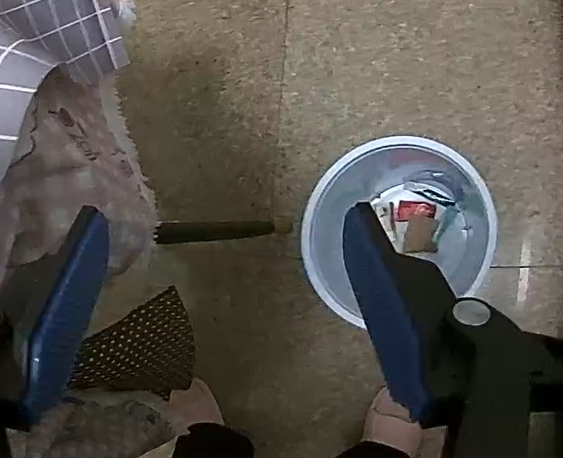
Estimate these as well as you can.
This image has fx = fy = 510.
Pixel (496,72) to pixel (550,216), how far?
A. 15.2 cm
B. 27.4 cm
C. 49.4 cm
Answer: B.
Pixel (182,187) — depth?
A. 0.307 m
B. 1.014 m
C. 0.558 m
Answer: B.
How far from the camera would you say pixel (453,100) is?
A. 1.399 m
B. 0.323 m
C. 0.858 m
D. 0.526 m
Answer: C.
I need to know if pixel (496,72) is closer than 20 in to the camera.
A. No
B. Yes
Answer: A.
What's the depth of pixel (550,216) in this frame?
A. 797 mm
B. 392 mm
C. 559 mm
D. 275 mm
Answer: A.
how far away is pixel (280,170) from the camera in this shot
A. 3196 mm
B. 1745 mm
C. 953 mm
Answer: C.
